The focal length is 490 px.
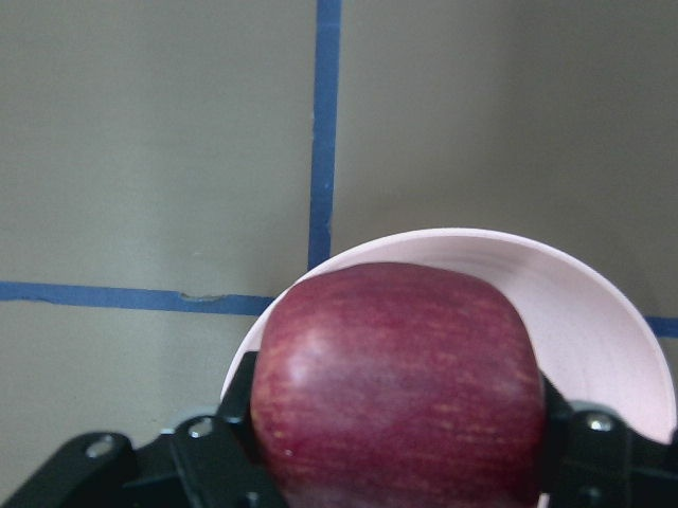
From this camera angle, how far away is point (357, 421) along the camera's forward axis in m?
0.11

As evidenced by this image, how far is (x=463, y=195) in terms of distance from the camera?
0.21 meters

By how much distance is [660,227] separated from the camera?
0.21 m

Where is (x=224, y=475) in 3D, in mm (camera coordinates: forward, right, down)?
(92, -23, 42)

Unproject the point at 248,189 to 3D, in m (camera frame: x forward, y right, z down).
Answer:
(0.210, -0.041, -0.027)

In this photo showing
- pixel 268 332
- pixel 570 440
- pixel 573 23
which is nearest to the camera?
pixel 570 440

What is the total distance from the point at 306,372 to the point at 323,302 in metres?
0.02

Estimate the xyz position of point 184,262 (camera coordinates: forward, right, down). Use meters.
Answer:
(0.217, -0.070, 0.004)

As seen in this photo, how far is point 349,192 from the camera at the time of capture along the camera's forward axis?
0.21 metres

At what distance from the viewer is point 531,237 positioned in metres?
0.21

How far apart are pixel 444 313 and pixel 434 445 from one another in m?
0.03

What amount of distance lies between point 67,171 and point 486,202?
0.18m

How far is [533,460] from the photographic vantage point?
0.370 feet

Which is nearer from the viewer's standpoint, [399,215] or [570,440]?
[570,440]

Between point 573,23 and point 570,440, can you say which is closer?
point 570,440

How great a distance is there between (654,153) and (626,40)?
0.05m

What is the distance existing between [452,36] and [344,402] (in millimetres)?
155

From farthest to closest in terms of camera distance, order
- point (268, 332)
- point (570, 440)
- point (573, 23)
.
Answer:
point (573, 23), point (268, 332), point (570, 440)

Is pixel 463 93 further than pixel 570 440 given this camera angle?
Yes

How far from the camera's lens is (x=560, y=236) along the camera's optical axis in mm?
210

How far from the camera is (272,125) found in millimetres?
206

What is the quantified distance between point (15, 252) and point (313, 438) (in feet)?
0.60

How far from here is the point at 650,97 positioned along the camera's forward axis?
0.20 metres
